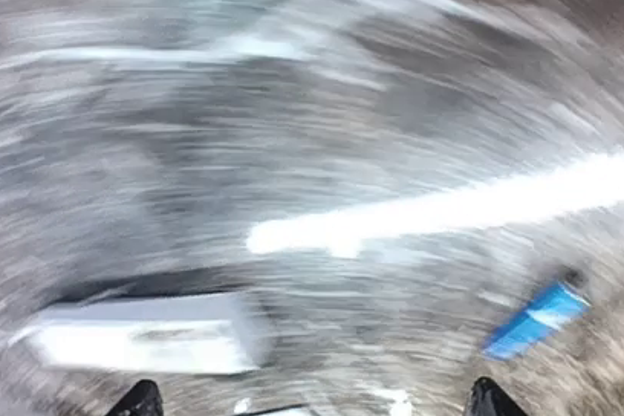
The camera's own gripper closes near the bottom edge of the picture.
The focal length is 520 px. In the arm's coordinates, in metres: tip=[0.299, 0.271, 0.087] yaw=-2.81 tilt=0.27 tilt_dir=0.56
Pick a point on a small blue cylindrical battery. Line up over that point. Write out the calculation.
Small blue cylindrical battery: at (559, 305)
Where the gripper would land: (382, 182)
Gap right in the image ≈ 0.067 m
Gap up in the image ≈ -0.037 m
Image right, in the arm's axes = (cos(yaw), sin(yaw)) = (cos(-2.81), sin(-2.81)) = (-0.946, -0.326)
Image up, in the arm's axes = (-sin(yaw), cos(yaw)) = (0.326, -0.946)
Move = gap right × image right + gap up × image up = 0.067 × (-0.946, -0.326) + (-0.037) × (0.326, -0.946) = (-0.075, 0.013) m
Goal = tip + move = (0.299, 0.271) + (-0.075, 0.013) = (0.224, 0.284) m
Distance to move = √((-0.075)² + 0.013²) = 0.076 m
Already lined up (within 0.02 m)? 0.076 ≥ 0.02, so no
